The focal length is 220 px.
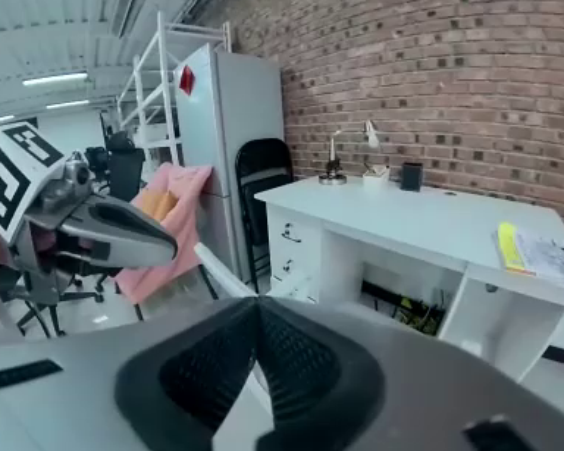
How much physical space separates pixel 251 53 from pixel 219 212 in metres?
1.312

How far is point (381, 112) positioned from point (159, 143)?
5.607 ft

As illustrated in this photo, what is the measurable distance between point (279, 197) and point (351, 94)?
0.724 meters

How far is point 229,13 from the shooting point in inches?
55.63

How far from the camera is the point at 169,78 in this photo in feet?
4.233

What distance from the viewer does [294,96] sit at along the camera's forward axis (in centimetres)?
135.0

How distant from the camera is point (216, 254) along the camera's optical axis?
1.538 m

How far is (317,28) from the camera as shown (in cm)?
102.6

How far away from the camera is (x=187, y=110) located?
120.3 centimetres

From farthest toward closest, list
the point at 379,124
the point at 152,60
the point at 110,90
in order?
the point at 110,90
the point at 152,60
the point at 379,124

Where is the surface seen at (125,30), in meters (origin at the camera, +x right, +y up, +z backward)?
(-2.014, 2.473, -1.769)

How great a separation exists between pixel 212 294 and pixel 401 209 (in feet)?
4.068

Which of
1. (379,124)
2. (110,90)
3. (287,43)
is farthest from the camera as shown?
(110,90)

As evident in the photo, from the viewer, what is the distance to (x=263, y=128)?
129.5 cm

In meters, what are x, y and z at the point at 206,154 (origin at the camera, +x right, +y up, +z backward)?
(-0.444, 0.409, -1.209)

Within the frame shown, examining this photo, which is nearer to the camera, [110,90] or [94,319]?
[94,319]

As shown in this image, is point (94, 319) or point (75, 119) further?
point (75, 119)

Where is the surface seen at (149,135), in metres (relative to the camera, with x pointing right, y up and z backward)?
(-1.477, 0.963, -2.070)

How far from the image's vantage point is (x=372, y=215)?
0.770 metres

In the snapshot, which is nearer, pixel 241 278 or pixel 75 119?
pixel 241 278

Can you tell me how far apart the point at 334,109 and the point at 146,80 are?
256.9 cm

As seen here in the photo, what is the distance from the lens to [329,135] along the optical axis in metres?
1.294

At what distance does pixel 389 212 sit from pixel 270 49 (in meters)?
1.418
